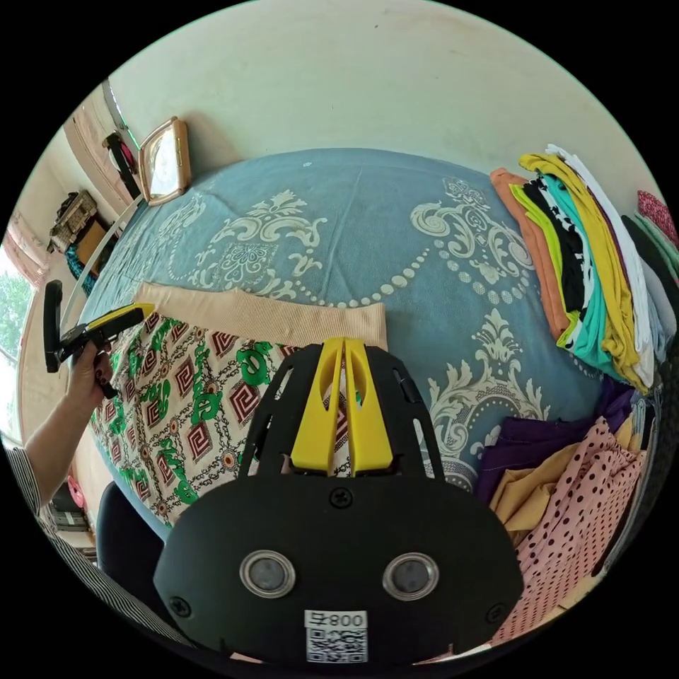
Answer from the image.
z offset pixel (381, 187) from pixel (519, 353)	0.139m.
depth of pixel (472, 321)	0.227m.
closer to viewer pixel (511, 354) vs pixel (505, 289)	Pixel (511, 354).
